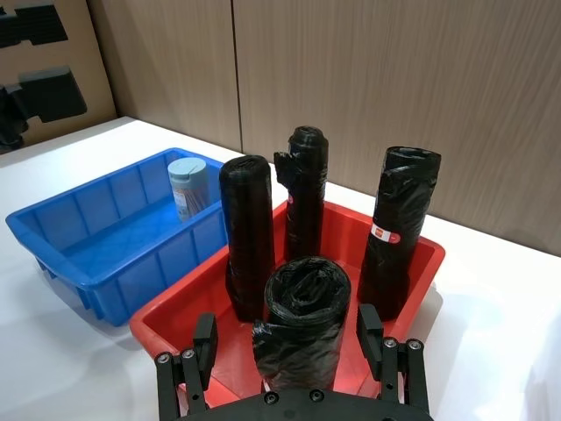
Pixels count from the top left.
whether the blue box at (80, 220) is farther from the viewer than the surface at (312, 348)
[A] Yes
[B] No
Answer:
A
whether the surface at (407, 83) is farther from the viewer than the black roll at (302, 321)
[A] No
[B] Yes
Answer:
B
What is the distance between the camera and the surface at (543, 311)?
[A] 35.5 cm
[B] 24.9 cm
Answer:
A
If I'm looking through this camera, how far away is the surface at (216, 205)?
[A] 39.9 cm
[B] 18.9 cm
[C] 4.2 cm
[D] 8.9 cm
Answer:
A
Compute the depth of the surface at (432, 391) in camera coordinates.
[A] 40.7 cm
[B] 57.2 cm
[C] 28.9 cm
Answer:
C
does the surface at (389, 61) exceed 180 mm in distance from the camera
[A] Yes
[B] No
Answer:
A
